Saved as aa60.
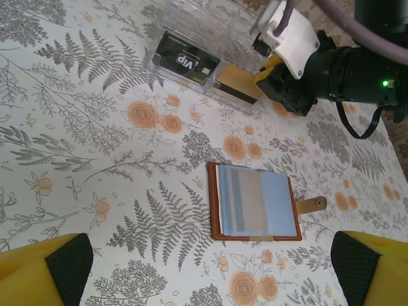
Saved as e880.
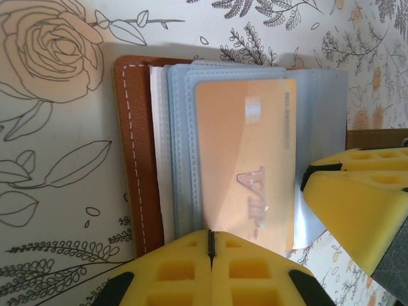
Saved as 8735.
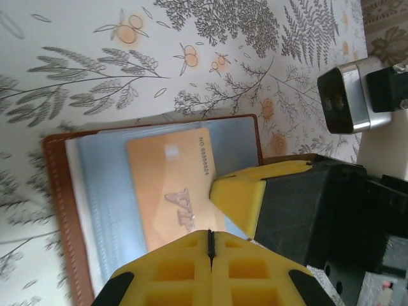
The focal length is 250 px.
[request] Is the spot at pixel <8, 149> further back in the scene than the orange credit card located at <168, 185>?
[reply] Nope
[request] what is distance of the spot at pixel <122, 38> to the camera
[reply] About 145 millimeters
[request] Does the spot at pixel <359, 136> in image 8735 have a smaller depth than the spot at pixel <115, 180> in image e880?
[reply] Nope
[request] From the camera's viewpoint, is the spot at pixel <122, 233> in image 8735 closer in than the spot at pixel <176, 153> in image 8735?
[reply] Yep
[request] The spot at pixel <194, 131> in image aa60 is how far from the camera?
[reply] About 357 millimeters
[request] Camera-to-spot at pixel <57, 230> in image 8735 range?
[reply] About 122 millimeters
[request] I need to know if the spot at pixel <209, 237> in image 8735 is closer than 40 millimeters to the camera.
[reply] Nope
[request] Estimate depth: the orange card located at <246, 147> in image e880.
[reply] About 98 millimeters
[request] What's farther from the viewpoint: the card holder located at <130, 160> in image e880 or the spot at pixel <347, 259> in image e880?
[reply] The spot at pixel <347, 259> in image e880
